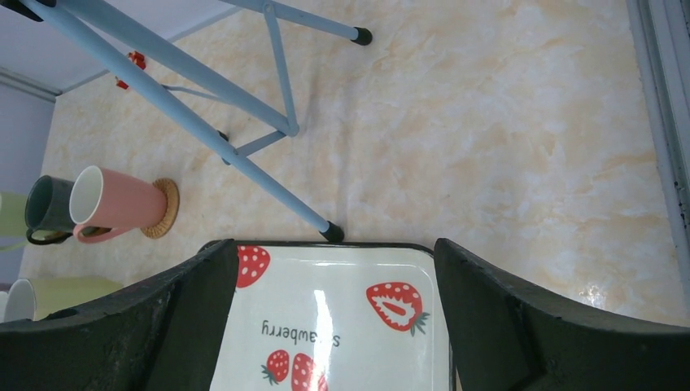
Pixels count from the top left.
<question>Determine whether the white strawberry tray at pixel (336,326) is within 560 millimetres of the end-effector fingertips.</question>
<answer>Yes.</answer>
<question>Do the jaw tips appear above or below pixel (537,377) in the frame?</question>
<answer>Above.</answer>
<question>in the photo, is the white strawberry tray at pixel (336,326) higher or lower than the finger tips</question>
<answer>Lower.</answer>
